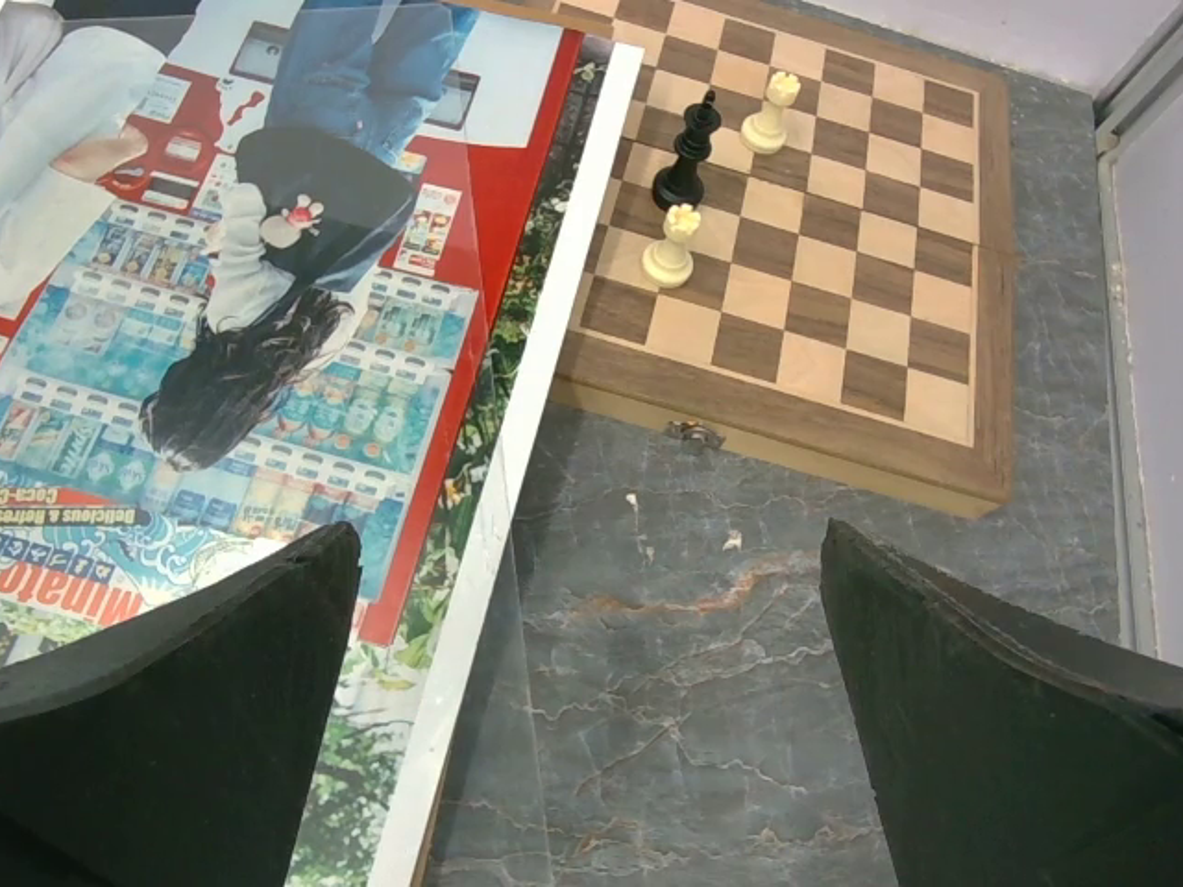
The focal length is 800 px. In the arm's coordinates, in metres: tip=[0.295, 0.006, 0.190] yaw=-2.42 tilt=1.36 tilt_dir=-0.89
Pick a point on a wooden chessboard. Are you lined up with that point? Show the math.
Wooden chessboard: pixel (829, 340)
Spot straight below the gripper: (516, 700)
Offset right in the picture ≈ 0.136 m
Offset up in the picture ≈ 0.161 m
Picture right, in the arm's axes = (cos(yaw), sin(yaw)) = (cos(-2.42), sin(-2.42)) = (-0.751, -0.661)
Picture up, in the arm's axes = (-sin(yaw), cos(yaw)) = (0.661, -0.751)
Move = offset right * picture right + offset up * picture up = 0.136 * (-0.751, -0.661) + 0.161 * (0.661, -0.751) = (0.004, -0.211) m
Goal = tip + move = (0.295, 0.006) + (0.004, -0.211) = (0.299, -0.205) m
Length of the move = sqrt(0.004^2 + (-0.211)^2) = 0.211 m
Lined up (within 0.02 m)? 0.211 >= 0.02, so no
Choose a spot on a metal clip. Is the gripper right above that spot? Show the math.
Metal clip: pixel (692, 433)
Spot straight below the gripper: (516, 700)
Offset right in the picture ≈ 0.073 m
Offset up in the picture ≈ 0.116 m
Picture right, in the arm's axes = (cos(yaw), sin(yaw)) = (cos(-2.42), sin(-2.42)) = (-0.751, -0.661)
Picture up, in the arm's axes = (-sin(yaw), cos(yaw)) = (0.661, -0.751)
Move = offset right * picture right + offset up * picture up = 0.073 * (-0.751, -0.661) + 0.116 * (0.661, -0.751) = (0.022, -0.135) m
Goal = tip + move = (0.295, 0.006) + (0.022, -0.135) = (0.317, -0.129) m
Length of the move = sqrt(0.022^2 + (-0.135)^2) = 0.137 m
Lined up (within 0.02 m)? 0.137 >= 0.02, so no
